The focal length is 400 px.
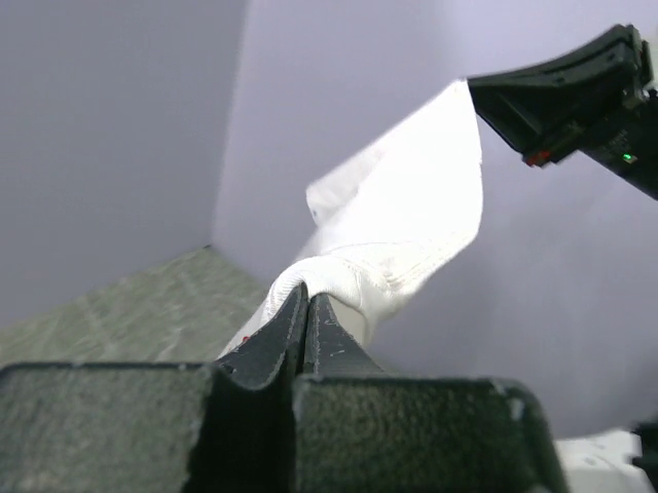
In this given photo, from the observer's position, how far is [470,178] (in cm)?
26.8

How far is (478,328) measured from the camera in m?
0.788

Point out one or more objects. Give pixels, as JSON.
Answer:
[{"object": "cloth", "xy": [395, 221]}]

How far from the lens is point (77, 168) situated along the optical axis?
2.218 ft

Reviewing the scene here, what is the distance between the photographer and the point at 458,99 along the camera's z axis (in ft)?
1.090

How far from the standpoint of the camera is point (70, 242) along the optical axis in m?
0.729

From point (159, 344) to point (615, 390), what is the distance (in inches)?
32.43

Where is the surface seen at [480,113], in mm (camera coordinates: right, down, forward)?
(133, -118, 348)

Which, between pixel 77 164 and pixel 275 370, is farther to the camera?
pixel 77 164

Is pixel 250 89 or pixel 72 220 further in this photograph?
pixel 250 89

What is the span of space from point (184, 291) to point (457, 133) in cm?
74.0

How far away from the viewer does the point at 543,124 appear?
1.080ft

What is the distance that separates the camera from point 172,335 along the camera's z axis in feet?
2.551

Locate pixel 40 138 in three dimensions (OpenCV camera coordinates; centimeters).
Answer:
(-43.5, -16.8, 60.3)

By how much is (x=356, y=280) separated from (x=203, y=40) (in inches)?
30.43

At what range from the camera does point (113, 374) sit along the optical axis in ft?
0.111

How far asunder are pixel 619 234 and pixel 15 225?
0.952 metres

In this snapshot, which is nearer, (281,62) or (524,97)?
(524,97)
